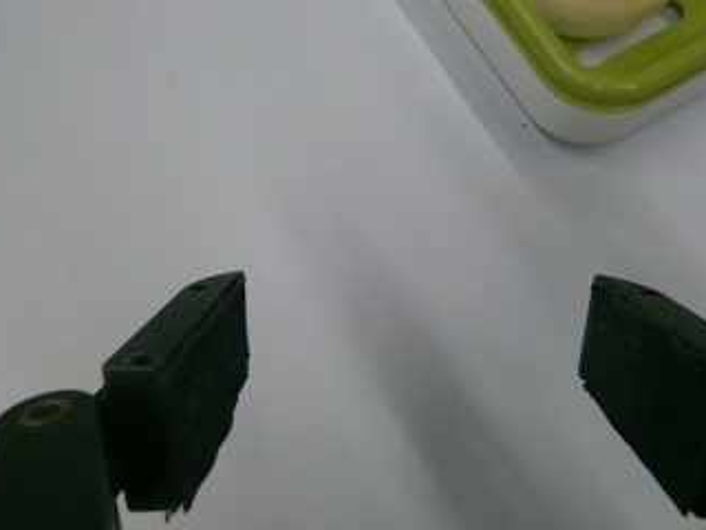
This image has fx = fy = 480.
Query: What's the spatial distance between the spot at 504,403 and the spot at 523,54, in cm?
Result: 10.8cm.
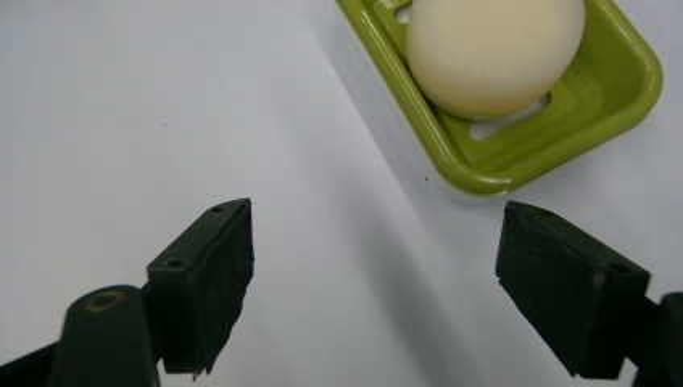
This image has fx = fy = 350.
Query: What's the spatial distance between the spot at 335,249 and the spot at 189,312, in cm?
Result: 10.4cm.
